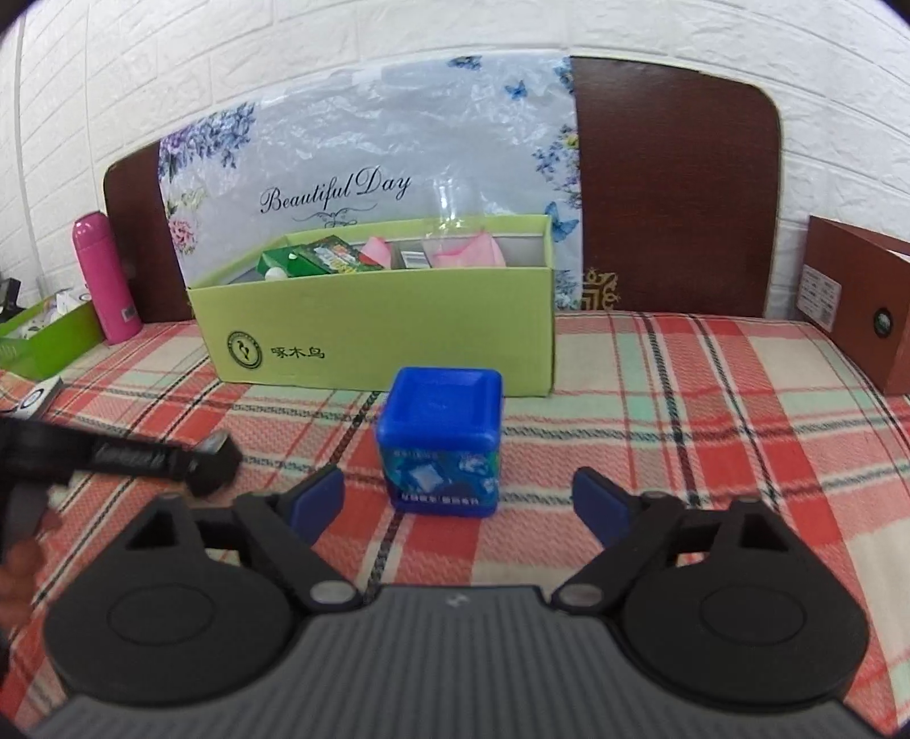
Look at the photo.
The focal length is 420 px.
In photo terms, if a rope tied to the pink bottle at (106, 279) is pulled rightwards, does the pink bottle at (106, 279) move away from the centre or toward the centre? Toward the centre
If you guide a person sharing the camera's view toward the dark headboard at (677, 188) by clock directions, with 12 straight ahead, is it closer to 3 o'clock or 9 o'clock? 3 o'clock
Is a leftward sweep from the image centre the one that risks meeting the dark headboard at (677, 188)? No
